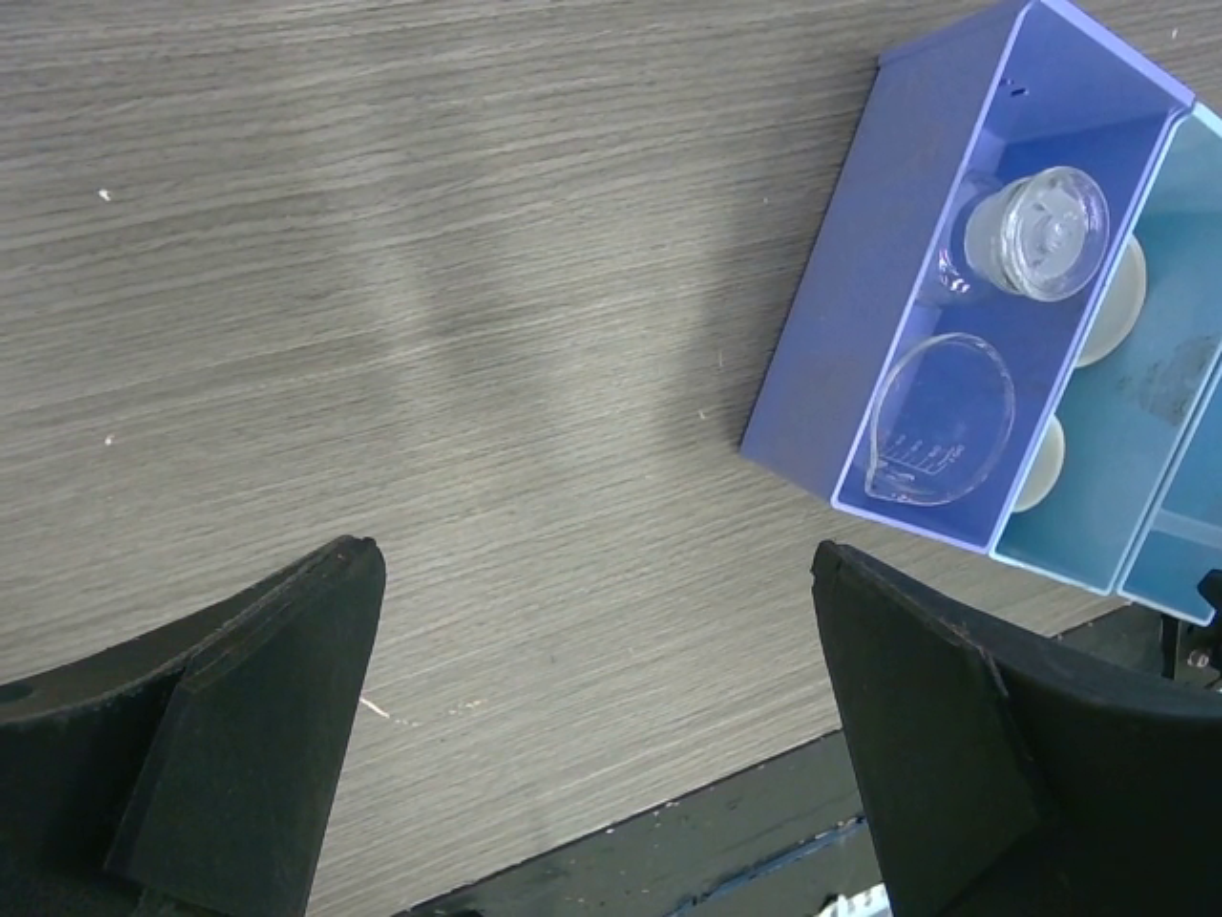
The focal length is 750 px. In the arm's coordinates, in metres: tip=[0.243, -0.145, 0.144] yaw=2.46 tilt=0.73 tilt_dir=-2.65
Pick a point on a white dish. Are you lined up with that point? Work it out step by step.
White dish: at (1121, 304)
Going straight down, the gripper lands at: (477, 438)
Gap right in the image ≈ 0.268 m
Gap up in the image ≈ 0.049 m
Image right, in the arm's axes = (cos(yaw), sin(yaw)) = (cos(2.46), sin(2.46)) = (-0.777, 0.630)
Image up, in the arm's axes = (-sin(yaw), cos(yaw)) = (-0.630, -0.777)
Move = gap right × image right + gap up × image up = 0.268 × (-0.777, 0.630) + 0.049 × (-0.630, -0.777) = (-0.239, 0.131) m
Goal = tip + move = (0.243, -0.145) + (-0.239, 0.131) = (0.004, -0.014) m
Distance to move = √((-0.239)² + 0.131²) = 0.273 m
Lined up (within 0.02 m)? 0.273 ≥ 0.02, so no
